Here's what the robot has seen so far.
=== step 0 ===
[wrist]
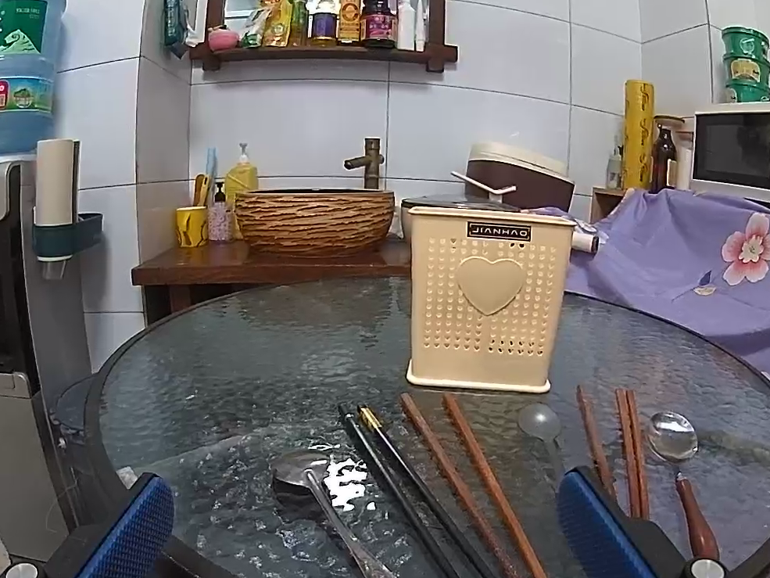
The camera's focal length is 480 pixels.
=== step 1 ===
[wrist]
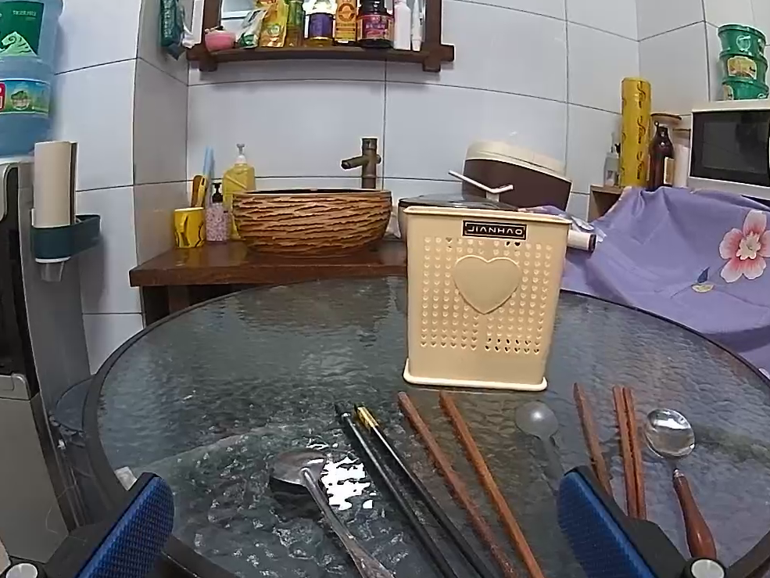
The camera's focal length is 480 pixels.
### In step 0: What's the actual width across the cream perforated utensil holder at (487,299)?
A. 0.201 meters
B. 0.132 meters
B

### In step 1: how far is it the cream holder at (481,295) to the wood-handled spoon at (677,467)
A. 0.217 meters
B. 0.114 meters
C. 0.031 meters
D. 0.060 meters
A

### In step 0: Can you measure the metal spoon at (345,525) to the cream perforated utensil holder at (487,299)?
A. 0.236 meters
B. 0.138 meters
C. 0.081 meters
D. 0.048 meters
A

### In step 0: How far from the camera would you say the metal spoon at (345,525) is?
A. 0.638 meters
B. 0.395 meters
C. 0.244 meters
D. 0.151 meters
C

